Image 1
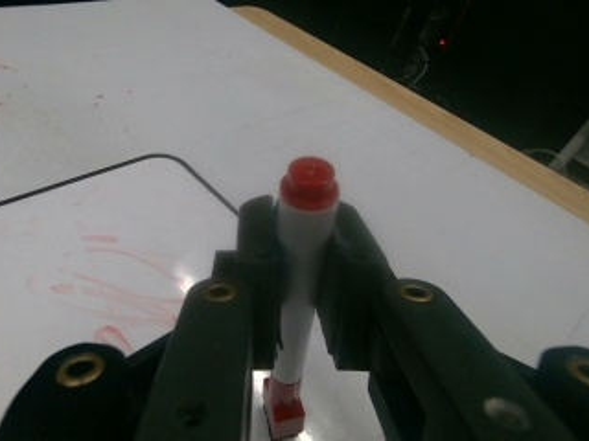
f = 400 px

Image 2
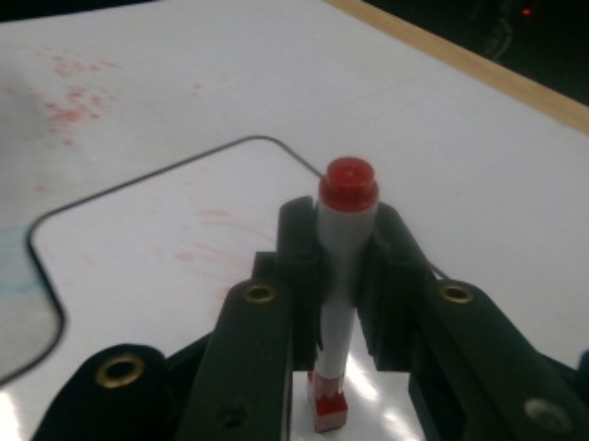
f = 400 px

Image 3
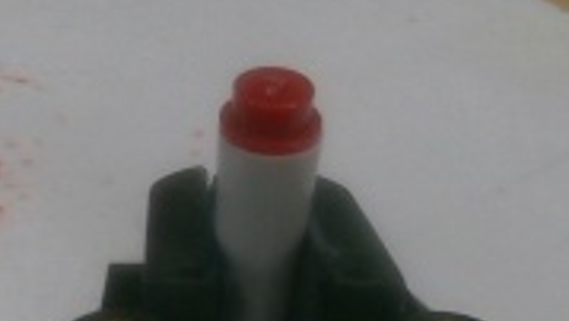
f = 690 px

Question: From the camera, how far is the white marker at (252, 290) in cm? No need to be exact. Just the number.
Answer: 9

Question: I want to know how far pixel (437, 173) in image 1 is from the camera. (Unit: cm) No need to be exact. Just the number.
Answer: 32

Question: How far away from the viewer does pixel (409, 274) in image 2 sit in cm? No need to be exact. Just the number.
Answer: 7

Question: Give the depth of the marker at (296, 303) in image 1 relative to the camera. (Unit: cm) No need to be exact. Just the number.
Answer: 9

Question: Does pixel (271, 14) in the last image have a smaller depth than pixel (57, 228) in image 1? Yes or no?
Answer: no

